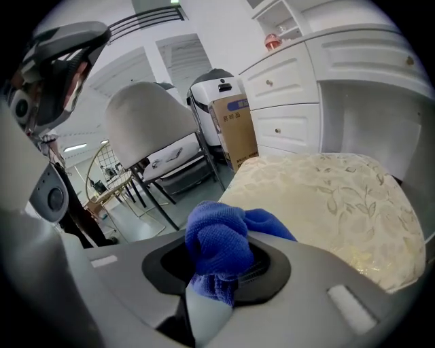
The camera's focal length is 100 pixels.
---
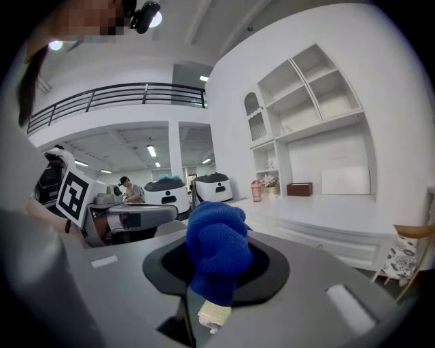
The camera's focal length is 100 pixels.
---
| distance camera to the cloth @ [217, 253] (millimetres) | 57 |
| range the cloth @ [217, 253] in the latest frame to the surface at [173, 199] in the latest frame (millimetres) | 1182 |
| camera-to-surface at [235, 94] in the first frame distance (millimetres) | 984 |
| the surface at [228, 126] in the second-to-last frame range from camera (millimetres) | 795 |
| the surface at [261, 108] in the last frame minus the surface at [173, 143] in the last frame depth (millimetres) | -1131 |
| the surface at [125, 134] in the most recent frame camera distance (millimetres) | 2172 |
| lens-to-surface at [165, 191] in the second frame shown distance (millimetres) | 1060 |
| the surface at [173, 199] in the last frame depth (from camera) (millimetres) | 1099 |
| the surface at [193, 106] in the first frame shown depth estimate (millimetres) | 1160 |
